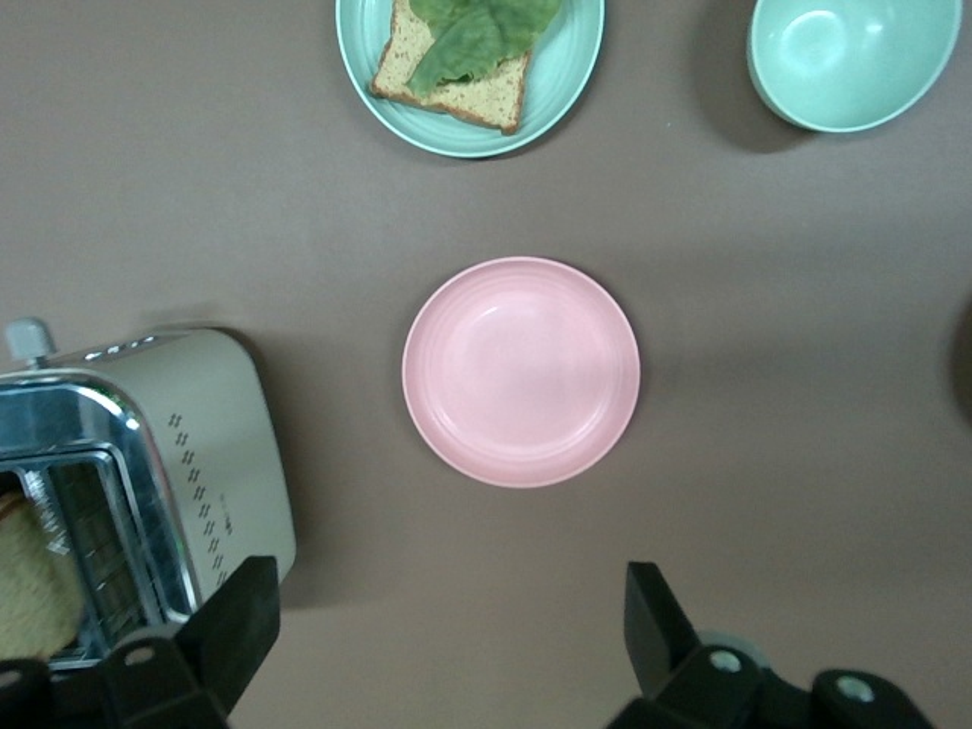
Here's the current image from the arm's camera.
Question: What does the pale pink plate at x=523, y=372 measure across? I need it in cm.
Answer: ~20 centimeters

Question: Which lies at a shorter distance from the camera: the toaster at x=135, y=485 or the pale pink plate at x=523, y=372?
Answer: the toaster

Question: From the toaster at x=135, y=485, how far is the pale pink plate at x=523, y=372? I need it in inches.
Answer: ~12 inches

